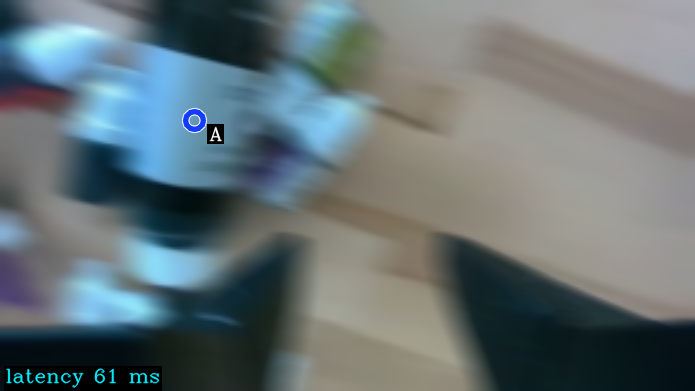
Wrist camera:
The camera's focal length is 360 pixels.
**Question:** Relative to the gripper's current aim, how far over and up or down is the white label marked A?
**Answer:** left: 53mm / up: 41mm

